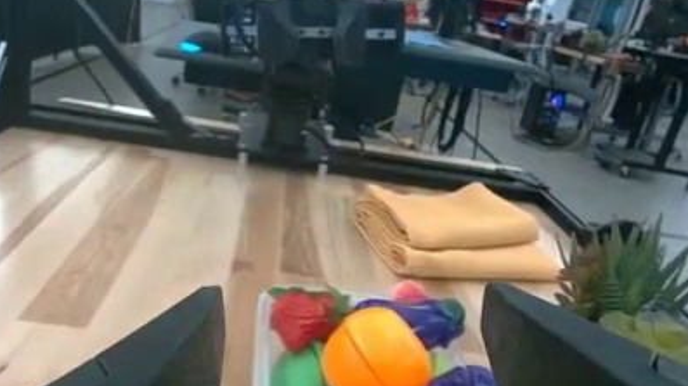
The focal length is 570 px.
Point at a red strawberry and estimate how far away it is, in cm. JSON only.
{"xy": [305, 315], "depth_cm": 32.3}
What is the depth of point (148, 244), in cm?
50.8
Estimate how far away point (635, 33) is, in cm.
423.1
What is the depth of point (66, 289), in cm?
42.5
